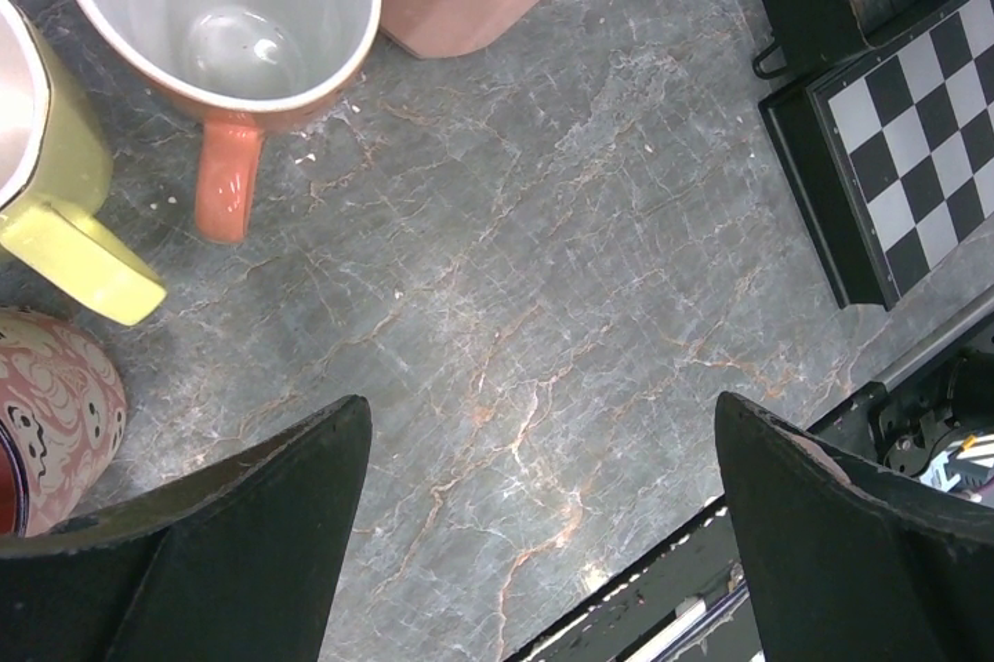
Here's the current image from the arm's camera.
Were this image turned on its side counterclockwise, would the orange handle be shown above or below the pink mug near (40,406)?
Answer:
Above.
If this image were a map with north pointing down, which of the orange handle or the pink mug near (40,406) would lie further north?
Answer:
The pink mug.
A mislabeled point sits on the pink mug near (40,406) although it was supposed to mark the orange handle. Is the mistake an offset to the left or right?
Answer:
Left.
